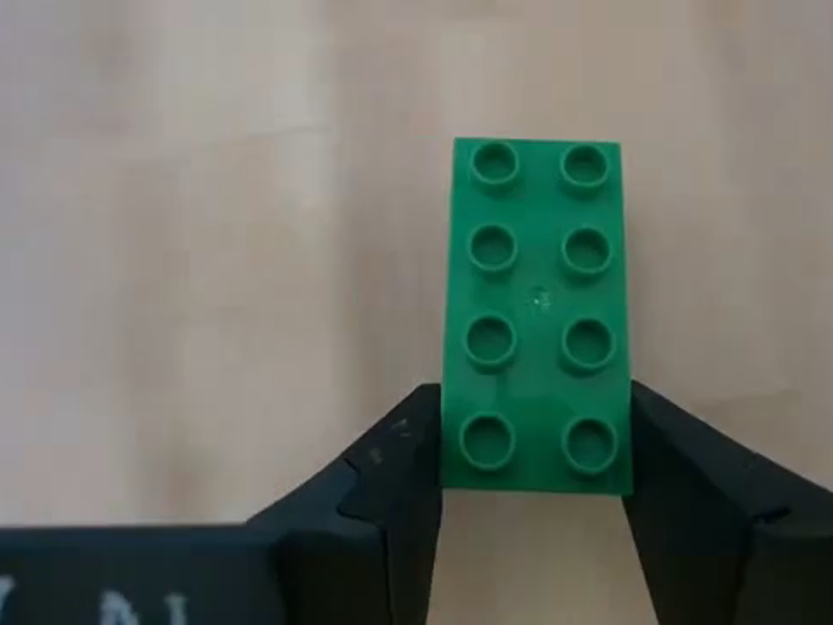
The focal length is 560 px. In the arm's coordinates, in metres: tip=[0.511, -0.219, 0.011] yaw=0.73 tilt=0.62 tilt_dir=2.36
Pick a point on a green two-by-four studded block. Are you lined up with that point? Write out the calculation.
Green two-by-four studded block: at (538, 313)
Going straight down, the gripper lands at: (525, 416)
Error right in the image ≈ 0.001 m
Error up in the image ≈ 0.014 m
Image right, in the arm's axes = (cos(yaw), sin(yaw)) = (cos(0.73), sin(0.73)) = (0.745, 0.667)
Image up, in the arm's axes = (-sin(yaw), cos(yaw)) = (-0.667, 0.745)
Move = error right × image right + error up × image up = 0.001 × (0.745, 0.667) + 0.014 × (-0.667, 0.745) = (-0.009, 0.011) m
Target = tip + move = (0.511, -0.219) + (-0.009, 0.011) = (0.502, -0.208) m
Length of the move = √((-0.009)² + 0.011²) = 0.014 m
Lined up (within 0.02 m)? 0.014 < 0.02, so yes
